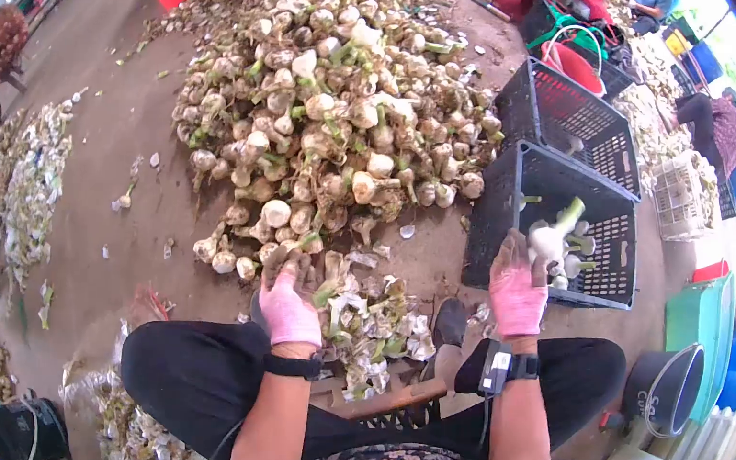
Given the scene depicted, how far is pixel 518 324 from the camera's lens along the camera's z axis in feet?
1.159

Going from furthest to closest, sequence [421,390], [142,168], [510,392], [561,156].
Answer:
[142,168]
[561,156]
[421,390]
[510,392]

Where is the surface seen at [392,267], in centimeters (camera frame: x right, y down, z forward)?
(5.8, 8.7, 68.9)

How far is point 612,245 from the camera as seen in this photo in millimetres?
614

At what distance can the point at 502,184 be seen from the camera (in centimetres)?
59.0

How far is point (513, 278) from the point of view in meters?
0.409

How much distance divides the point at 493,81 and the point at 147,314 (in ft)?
4.118

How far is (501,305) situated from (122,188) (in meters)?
1.007

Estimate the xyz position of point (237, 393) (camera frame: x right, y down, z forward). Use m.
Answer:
(-0.153, 0.193, 0.284)

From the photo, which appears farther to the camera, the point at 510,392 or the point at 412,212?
the point at 412,212

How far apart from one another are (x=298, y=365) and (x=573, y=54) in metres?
1.138

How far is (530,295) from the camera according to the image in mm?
358

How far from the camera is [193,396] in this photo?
25.2cm

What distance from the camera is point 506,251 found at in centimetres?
39.1

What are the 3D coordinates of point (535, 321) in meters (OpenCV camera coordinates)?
(0.236, 0.123, 0.349)

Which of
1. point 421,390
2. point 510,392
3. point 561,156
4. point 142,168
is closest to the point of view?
point 510,392

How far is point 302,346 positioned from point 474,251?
0.512 meters

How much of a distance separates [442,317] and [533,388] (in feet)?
1.102

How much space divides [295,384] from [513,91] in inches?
33.85

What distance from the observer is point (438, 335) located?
615 millimetres

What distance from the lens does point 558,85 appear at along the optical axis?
0.645 metres

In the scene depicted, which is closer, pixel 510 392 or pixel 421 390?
pixel 510 392
